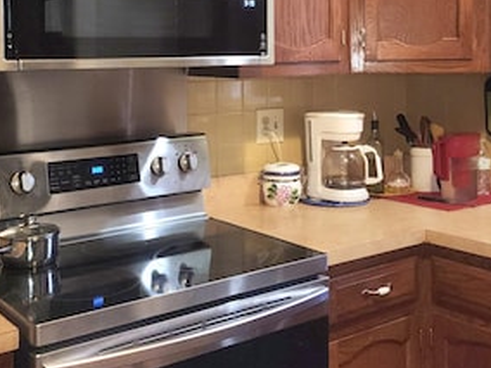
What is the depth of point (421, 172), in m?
2.516
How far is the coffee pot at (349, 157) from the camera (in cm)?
237.9
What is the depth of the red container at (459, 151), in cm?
238.4
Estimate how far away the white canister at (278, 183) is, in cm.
232.4
